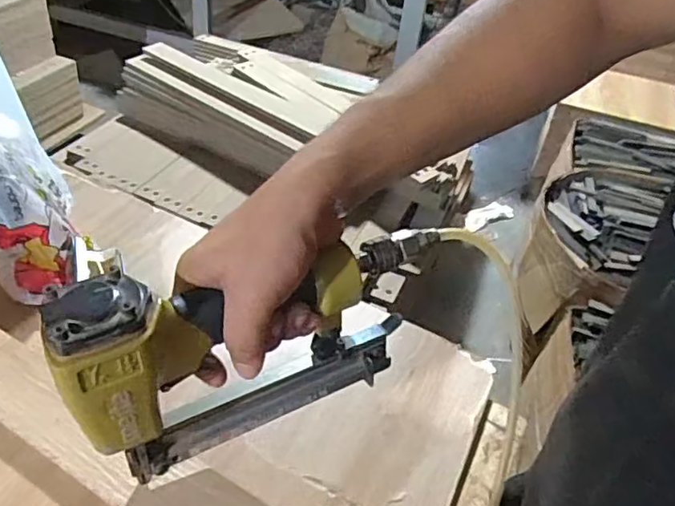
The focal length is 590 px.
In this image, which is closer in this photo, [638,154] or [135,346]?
[135,346]

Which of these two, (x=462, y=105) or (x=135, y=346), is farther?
(x=462, y=105)

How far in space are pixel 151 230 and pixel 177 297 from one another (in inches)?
20.27

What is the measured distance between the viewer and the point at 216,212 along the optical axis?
148.9 cm

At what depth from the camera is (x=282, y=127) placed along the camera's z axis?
153.2 cm

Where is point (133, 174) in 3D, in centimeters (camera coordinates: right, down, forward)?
(-55.5, -21.4, 156.8)

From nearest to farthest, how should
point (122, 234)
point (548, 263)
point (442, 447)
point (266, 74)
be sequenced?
point (442, 447) → point (122, 234) → point (548, 263) → point (266, 74)

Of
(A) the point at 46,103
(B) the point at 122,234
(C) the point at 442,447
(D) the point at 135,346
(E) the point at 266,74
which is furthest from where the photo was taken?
(A) the point at 46,103

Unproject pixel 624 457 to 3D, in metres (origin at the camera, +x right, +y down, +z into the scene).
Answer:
(0.154, 0.109, 0.343)

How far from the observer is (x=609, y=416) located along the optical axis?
1.190 ft

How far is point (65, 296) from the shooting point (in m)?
0.328

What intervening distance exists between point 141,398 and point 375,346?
19.7 centimetres

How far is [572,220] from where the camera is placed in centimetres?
153.8

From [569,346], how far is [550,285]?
211 millimetres

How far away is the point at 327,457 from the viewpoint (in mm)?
622

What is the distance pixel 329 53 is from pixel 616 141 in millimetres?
1178

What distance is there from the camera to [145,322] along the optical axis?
0.330 m

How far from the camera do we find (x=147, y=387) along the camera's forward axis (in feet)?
1.142

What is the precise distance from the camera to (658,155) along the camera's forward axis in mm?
1871

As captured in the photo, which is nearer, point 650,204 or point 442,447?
point 442,447

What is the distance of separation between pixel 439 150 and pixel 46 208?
0.504 meters

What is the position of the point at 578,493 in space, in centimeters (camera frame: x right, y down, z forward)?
(14.3, 14.3, 37.9)

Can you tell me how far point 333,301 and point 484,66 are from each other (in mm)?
181
